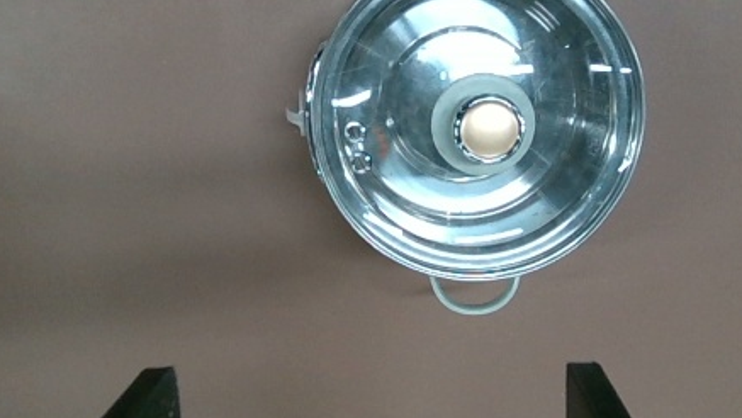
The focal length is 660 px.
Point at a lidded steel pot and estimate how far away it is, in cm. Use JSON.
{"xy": [471, 131], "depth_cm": 42.3}
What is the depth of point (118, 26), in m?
0.580
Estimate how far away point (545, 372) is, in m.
0.641
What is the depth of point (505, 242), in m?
0.520
